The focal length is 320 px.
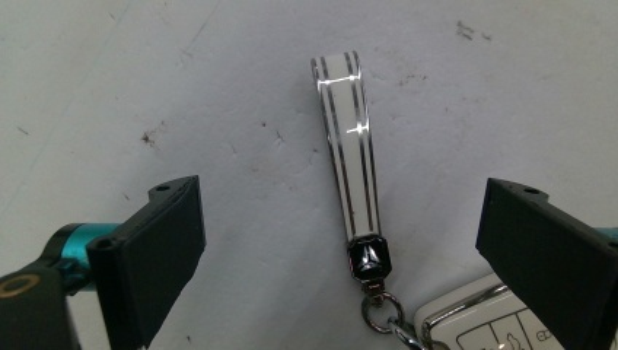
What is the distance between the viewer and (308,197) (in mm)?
134

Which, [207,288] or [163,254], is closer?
[163,254]

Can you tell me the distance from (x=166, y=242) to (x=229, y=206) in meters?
0.06

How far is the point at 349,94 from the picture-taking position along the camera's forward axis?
12.6cm

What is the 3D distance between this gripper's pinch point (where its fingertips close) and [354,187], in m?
0.02

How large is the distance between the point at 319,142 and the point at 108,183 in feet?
0.31

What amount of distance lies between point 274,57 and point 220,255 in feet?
0.29

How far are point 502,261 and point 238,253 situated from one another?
3.79 inches

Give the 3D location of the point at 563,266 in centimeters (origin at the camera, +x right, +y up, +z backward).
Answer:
(5.4, -1.9, -6.7)

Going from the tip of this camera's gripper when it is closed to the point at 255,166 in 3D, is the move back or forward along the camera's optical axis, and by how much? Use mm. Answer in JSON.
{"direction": "forward", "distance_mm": 22}

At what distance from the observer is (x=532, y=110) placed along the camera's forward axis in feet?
0.44

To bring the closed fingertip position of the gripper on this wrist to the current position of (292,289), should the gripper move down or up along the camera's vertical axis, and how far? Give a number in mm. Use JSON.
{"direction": "down", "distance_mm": 41}

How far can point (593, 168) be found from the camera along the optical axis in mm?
131

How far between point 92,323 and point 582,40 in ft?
0.76

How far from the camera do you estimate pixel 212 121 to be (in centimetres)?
13.6

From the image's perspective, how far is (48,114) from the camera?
0.14 meters

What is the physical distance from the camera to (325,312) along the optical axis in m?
0.13

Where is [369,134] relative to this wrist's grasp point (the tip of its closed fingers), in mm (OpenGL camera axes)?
(15, 24, -16)

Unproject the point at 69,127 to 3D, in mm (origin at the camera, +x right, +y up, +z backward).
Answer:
(-106, 21, -138)

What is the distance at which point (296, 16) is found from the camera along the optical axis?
0.14m

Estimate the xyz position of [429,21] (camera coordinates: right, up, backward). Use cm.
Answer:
(5.2, 6.6, -13.5)

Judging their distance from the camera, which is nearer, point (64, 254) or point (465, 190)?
point (64, 254)

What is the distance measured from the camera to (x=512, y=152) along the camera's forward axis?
13.2cm

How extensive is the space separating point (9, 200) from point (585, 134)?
24.9 centimetres

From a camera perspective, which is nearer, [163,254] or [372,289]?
[163,254]
